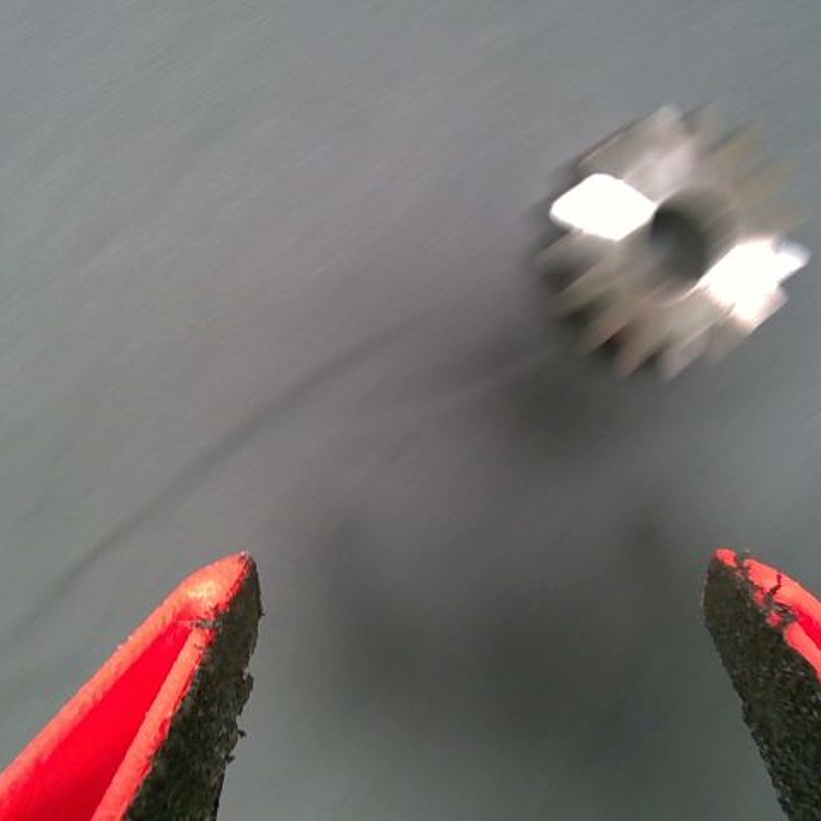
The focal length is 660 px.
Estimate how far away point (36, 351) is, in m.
0.131
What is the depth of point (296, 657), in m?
0.150
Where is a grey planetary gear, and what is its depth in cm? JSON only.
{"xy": [673, 257], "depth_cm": 11.4}
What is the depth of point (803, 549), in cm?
14.9
